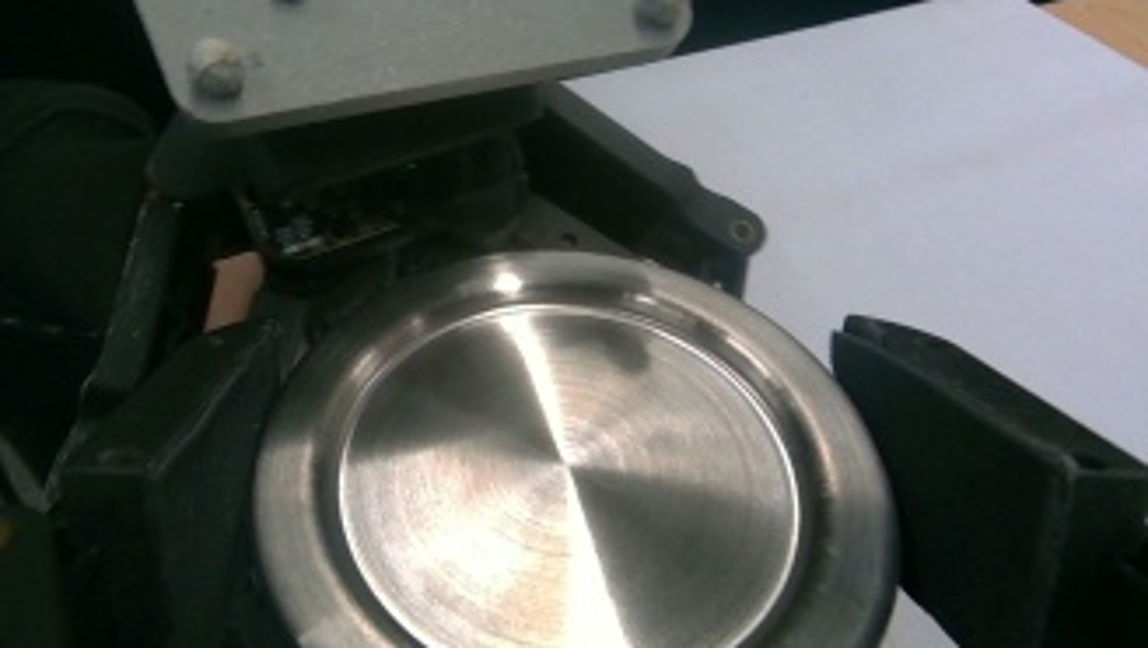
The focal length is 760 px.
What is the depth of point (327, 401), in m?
0.083
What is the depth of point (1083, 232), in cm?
34.0
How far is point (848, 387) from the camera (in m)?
0.090
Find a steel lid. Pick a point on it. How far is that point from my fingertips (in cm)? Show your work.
Where the fingertips would meet: at (548, 362), depth: about 11.2 cm
Steel lid: at (565, 492), depth: about 7.8 cm
Ahead = object depth - fingertip depth = 7.8 - 11.2 = -3.4 cm
Right of the fingertips: about -0.1 cm
Down from the fingertips: about 1.1 cm
Straight-line distance = sqrt(ahead^2 + right^2 + down^2) = sqrt((-3.4)^2 + (-0.1)^2 + 1.1^2) = 3.6 cm
